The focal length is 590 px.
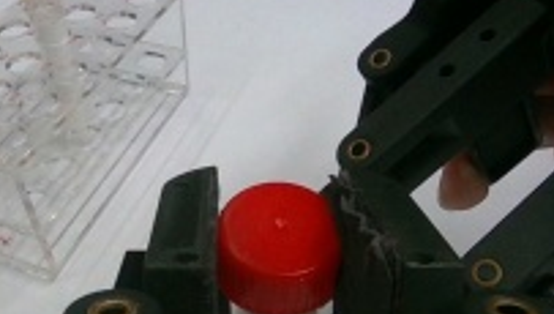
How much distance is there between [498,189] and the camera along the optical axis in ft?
1.029

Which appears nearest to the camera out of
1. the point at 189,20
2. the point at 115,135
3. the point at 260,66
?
the point at 115,135

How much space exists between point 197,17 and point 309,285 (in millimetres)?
378

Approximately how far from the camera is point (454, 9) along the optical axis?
0.436 feet

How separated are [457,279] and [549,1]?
3.15 inches

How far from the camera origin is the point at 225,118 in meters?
0.353

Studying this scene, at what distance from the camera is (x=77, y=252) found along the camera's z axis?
274 millimetres

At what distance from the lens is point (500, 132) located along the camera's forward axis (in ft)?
0.484

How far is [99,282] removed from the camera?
0.262 meters

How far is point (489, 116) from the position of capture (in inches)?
5.31

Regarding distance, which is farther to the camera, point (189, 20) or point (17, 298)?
point (189, 20)

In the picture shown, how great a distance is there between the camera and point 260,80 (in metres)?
0.381

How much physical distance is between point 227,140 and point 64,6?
0.368ft

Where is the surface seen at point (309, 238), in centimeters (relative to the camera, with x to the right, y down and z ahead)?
(0.5, 1.2, 8.8)

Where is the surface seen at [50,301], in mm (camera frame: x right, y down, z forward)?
(-101, 65, 253)

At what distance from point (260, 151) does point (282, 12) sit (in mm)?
153

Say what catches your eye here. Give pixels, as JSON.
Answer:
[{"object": "clear plastic rack", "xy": [31, 140]}]

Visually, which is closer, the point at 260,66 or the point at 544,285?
the point at 544,285
